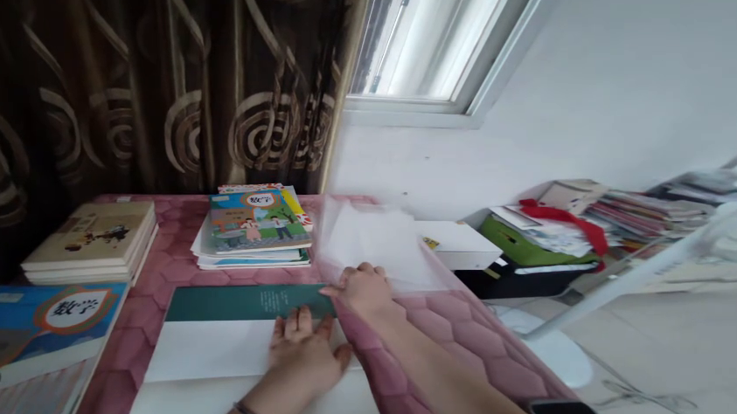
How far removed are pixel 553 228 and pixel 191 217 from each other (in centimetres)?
140.9

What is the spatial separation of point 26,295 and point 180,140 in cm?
48.4

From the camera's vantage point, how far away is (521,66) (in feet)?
3.280

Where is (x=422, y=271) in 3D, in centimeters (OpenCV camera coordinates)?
(9.5, 16.5, 59.6)

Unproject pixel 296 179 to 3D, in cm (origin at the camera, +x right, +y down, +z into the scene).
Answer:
(-22.0, -11.4, 84.4)

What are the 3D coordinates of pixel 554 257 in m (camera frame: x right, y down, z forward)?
(0.697, 0.272, 1.421)

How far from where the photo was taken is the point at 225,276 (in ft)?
1.470

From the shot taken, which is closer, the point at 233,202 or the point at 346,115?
the point at 233,202

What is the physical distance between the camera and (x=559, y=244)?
4.603 feet

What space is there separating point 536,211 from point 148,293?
152.1 cm

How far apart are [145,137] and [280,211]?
1.418 feet

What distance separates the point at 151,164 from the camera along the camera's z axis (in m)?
0.599

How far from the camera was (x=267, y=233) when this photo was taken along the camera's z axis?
0.526 m

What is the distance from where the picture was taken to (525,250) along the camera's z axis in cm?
141.2

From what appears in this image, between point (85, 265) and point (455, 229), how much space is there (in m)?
1.208

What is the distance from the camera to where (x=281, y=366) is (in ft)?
0.971

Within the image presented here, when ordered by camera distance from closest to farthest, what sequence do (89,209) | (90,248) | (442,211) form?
1. (90,248)
2. (89,209)
3. (442,211)

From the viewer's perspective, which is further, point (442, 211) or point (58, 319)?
point (442, 211)

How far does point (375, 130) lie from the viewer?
37.48 inches

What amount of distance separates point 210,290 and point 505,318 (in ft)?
4.610

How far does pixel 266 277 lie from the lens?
0.470 metres

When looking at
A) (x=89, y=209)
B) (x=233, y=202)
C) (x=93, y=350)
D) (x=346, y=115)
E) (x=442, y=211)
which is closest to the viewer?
(x=93, y=350)

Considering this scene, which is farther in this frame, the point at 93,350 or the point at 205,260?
the point at 205,260
